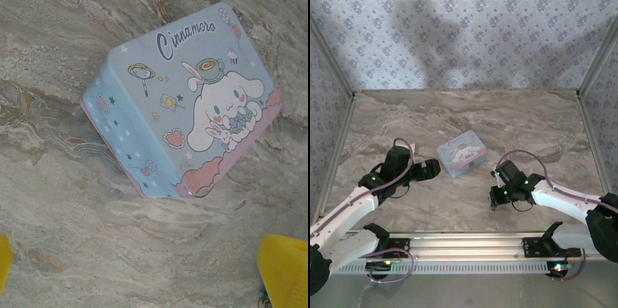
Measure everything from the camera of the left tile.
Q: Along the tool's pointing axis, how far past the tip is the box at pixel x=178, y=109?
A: 12.3 cm more.
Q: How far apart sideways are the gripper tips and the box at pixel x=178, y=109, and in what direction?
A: Roughly 3.5 cm to the right for the box at pixel x=178, y=109.
